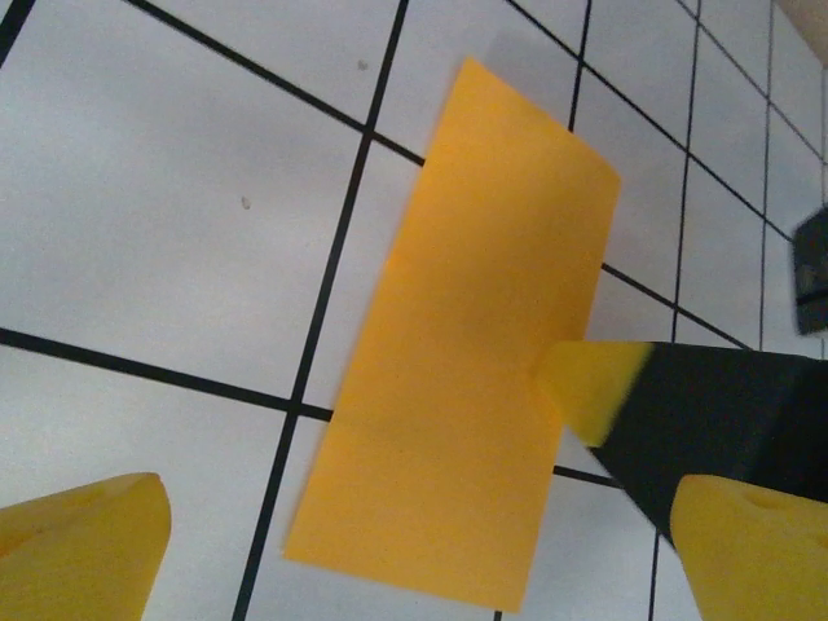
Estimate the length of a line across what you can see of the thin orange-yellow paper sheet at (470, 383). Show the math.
Real size ≈ 20.7 cm
Endpoints: (399, 585), (561, 127)
Size in pixels = √((561 − 399)² + (585 − 127)²) = 486 px
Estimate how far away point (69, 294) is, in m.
0.129
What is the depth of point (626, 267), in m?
0.261
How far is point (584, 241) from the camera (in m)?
0.244
